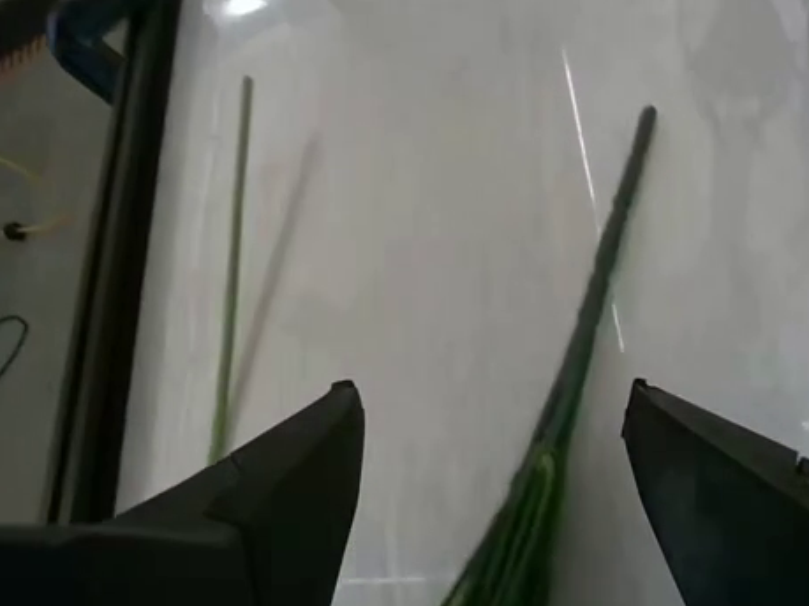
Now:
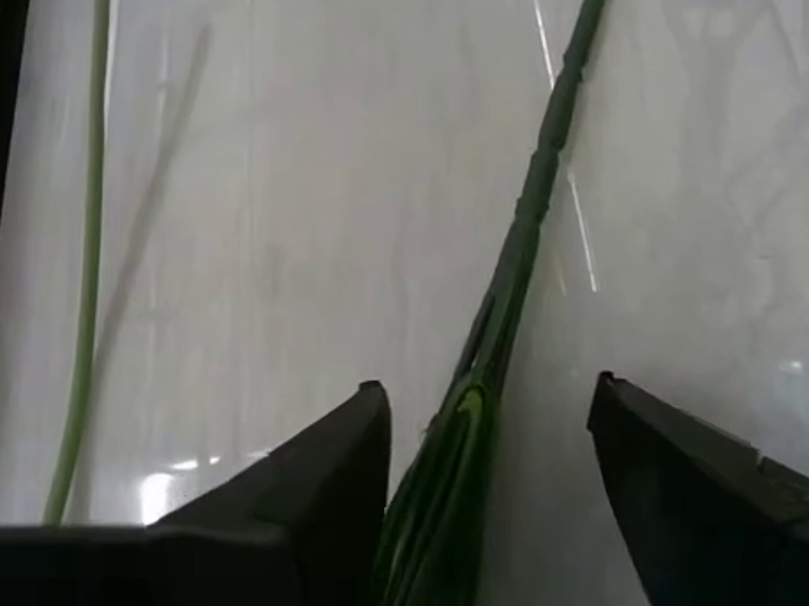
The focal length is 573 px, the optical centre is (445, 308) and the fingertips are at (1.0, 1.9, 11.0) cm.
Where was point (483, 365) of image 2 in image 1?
[554, 435]
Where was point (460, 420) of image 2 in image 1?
[537, 478]
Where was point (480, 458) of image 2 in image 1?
[551, 511]
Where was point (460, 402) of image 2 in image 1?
[538, 462]
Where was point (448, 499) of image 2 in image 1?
[525, 548]
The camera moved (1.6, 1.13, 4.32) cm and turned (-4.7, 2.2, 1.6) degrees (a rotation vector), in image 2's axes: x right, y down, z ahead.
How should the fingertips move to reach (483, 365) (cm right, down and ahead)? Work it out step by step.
Same point in image 1: (554, 435)
Lens distortion: small
Corrected for the turn = (554, 435) rotated by (4.7, -2.2, -1.6) degrees = (533, 383)
Parallax in x = 533 − 483 = 50 px
Pixels from centre = 533 − 445 = 88 px
Depth = (focal length × move right − pixels from centre × move ahead) / parallax = (573 × 1.6 − 88 × 4.32) / 50 = (916.8 − 380.16) / 50 = 536.64 / 50 = 10.7 cm
Right of the camera = (x − centre x) × depth / focal length = (483 − 445) × 10.7 / 573 = 0.7 cm
Down from the camera = (y − centre y) × depth / focal length = (365 − 308) × 10.7 / 573 = 1.1 cm
From the fingertips = (right, down, depth) − fingertips = (0.7, 1.1, 10.7) − (1.0, 1.9, 11.0) = (-0.3, -0.8, -0.3) cm
Between the fingers? yes
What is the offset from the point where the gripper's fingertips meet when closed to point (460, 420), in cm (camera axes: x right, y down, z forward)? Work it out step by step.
Same point in image 1: (537, 478)
Lens distortion: small
Corrected for the turn = (537, 478) rotated by (4.7, -2.2, -1.6) degrees = (517, 425)
Parallax in x = 517 − 460 = 57 px
Pixels from centre = 517 − 445 = 72 px
Depth = (focal length × move right − pixels from centre × move ahead) / parallax = (573 × 1.6 − 72 × 4.32) / 57 = (916.8 − 311.04) / 57 = 605.76 / 57 = 10.6 cm
Right of the camera = (x − centre x) × depth / focal length = (460 − 445) × 10.6 / 573 = 0.3 cm
Down from the camera = (y − centre y) × depth / focal length = (420 − 308) × 10.6 / 573 = 2.1 cm
From the fingertips = (right, down, depth) − fingertips = (0.3, 2.1, 10.6) − (1.0, 1.9, 11.0) = (-0.7, 0.2, -0.4) cm
Between the fingers? yes
